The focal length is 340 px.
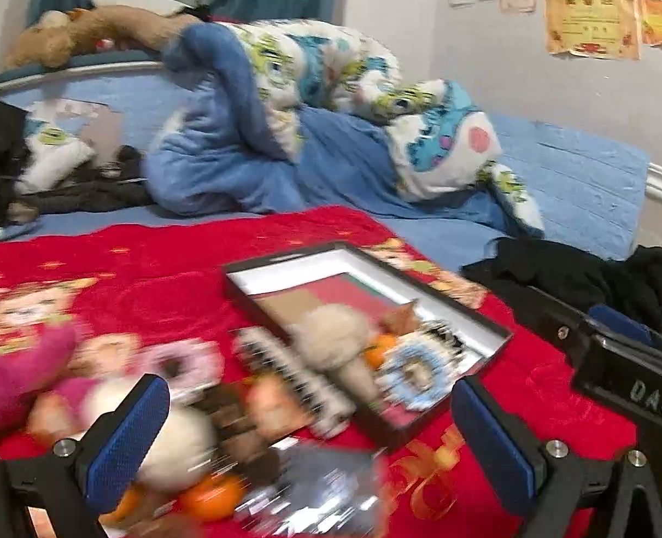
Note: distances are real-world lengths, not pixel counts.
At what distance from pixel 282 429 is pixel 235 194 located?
68.9cm

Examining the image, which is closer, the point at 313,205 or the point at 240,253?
the point at 240,253

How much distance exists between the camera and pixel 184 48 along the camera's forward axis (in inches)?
27.44

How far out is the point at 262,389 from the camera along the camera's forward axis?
23.5 centimetres

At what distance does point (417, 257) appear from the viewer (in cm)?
61.4

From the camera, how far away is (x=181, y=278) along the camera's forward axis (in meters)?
0.46

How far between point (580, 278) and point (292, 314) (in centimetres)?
46.6

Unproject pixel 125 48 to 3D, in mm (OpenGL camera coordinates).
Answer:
(-746, 834, -870)

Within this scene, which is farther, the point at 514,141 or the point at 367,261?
the point at 514,141

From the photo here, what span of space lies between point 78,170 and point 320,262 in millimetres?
994

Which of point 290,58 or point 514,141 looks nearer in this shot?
point 290,58

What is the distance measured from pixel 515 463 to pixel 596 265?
0.60 meters

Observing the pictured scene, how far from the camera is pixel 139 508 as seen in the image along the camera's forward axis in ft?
0.47

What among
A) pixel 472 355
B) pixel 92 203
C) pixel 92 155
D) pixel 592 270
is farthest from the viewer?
pixel 92 155

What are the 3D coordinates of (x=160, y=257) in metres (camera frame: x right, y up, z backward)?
(-0.288, 0.020, -0.517)

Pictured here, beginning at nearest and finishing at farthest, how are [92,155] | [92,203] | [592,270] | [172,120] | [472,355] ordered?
1. [472,355]
2. [592,270]
3. [92,203]
4. [172,120]
5. [92,155]

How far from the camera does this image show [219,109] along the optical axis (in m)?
0.73

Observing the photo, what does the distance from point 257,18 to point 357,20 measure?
0.71 metres

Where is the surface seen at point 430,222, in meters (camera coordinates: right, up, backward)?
(0.279, 0.131, -0.905)

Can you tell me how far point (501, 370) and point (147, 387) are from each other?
1.196 ft

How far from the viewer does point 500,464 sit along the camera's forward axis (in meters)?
0.07

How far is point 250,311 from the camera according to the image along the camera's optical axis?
38.0cm

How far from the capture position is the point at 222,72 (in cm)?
68.8
